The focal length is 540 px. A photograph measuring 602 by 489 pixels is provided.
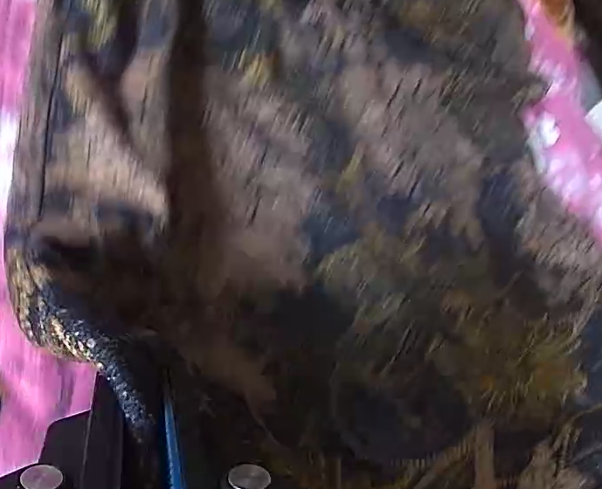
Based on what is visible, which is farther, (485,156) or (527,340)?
(485,156)

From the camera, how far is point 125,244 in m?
0.186

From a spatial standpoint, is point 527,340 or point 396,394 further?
point 527,340

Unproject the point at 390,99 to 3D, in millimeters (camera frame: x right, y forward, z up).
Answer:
(58, 320, 87)

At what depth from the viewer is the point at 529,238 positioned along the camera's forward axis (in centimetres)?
35.5

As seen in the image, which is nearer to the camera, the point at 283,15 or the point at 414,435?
the point at 414,435

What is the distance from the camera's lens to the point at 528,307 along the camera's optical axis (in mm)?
327

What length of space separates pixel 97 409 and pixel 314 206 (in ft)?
0.545

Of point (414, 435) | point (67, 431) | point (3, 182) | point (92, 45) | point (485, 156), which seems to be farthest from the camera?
point (485, 156)

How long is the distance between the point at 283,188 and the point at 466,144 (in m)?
0.172

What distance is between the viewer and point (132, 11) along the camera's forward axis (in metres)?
0.227

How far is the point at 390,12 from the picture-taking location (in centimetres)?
35.5

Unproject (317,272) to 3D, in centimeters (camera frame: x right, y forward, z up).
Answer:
(0.7, 23.5, -1.2)

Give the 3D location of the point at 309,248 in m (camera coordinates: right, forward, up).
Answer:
(0.004, 0.237, -0.002)

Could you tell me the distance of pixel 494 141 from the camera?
0.381m

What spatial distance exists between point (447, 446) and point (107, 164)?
203 millimetres

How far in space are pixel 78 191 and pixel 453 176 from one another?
230 millimetres

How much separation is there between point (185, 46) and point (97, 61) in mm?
47

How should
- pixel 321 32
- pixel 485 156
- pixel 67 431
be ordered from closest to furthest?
pixel 67 431, pixel 321 32, pixel 485 156

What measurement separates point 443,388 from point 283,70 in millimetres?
180

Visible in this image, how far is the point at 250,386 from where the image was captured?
199 millimetres

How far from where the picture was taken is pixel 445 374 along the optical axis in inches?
10.23

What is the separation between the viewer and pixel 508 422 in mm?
278
